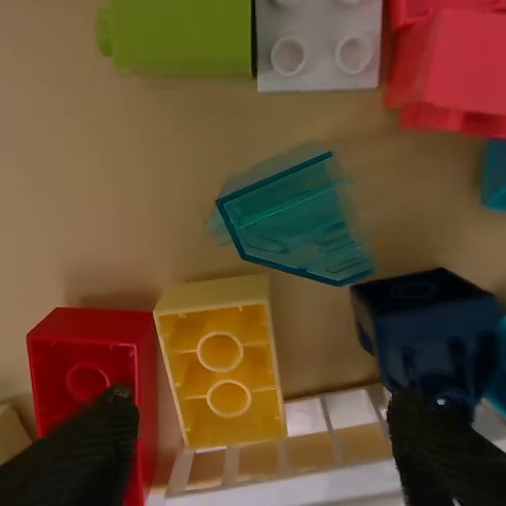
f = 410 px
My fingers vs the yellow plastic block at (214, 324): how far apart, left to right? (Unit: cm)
left 1.3 cm

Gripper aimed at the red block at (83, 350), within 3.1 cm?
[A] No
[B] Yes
A

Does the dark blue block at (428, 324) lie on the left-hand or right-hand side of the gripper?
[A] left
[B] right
B

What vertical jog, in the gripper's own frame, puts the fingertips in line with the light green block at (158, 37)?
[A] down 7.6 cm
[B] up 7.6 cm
B

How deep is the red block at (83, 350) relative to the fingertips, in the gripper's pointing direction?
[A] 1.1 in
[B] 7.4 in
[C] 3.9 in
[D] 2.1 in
A

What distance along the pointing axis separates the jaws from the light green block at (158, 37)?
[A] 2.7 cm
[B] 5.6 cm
A

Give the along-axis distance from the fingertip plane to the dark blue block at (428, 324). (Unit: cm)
2.0 cm

